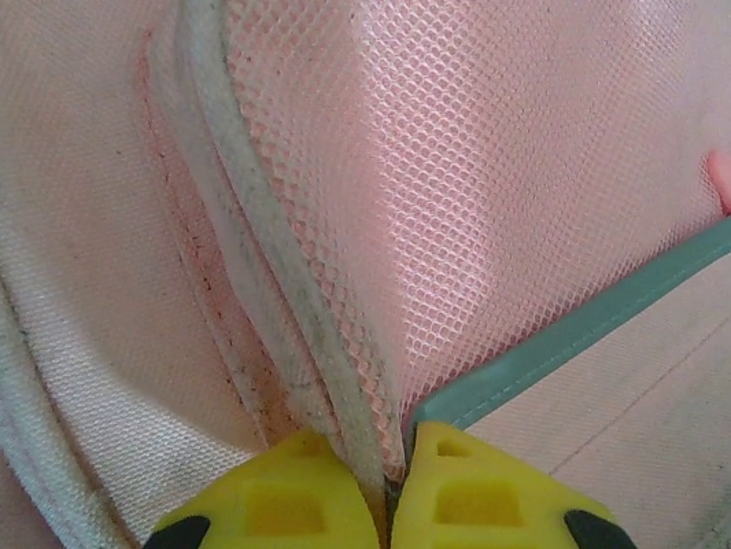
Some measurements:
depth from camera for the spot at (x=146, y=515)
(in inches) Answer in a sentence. The depth of the spot at (x=146, y=515) is 4 in.
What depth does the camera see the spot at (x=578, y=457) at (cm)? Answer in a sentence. The distance from the camera to the spot at (x=578, y=457) is 12 cm.
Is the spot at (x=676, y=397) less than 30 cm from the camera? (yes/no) yes
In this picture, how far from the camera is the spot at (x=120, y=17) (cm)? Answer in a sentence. The z-distance from the camera to the spot at (x=120, y=17) is 10 cm.
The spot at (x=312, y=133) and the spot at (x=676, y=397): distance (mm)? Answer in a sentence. Measured in 3D, the distance from the spot at (x=312, y=133) to the spot at (x=676, y=397) is 114 mm.
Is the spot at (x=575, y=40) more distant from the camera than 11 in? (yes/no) no
